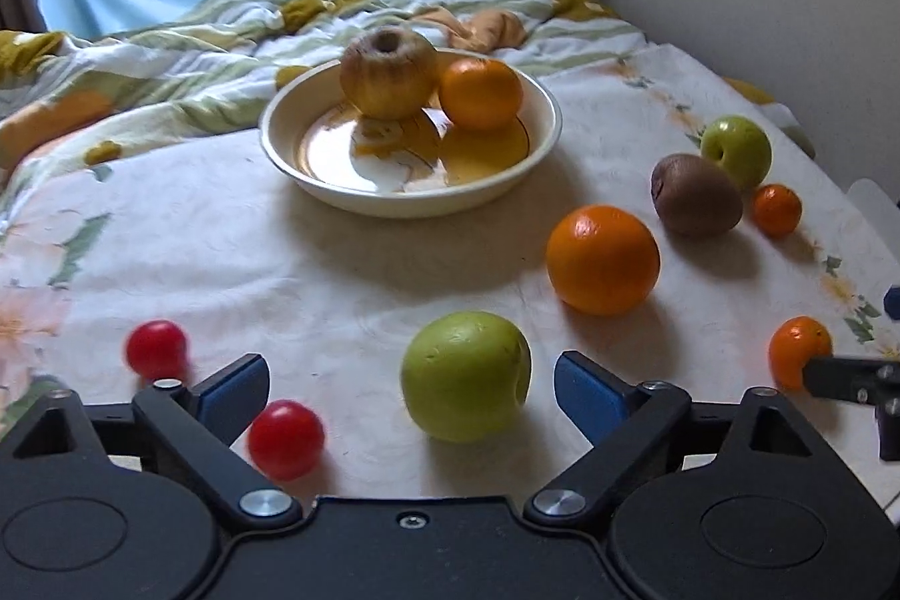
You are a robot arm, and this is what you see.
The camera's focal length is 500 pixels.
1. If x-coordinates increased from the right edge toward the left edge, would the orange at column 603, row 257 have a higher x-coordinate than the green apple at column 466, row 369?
no
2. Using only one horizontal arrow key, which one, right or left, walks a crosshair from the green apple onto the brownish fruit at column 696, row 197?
right
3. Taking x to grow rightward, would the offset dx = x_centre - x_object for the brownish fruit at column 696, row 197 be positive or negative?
negative
